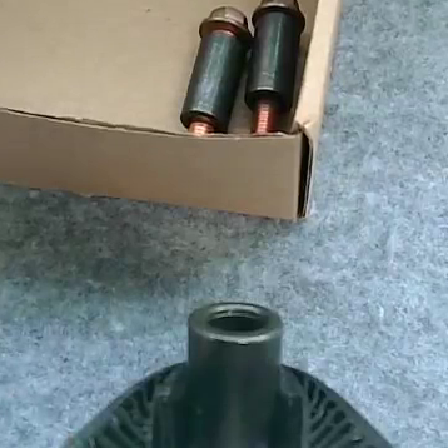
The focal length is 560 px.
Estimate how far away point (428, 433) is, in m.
0.19
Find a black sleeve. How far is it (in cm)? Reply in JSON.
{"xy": [228, 354], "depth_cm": 10.9}
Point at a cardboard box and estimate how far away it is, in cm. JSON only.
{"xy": [101, 147], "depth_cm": 16.9}
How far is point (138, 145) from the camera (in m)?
0.17
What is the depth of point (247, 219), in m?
0.21
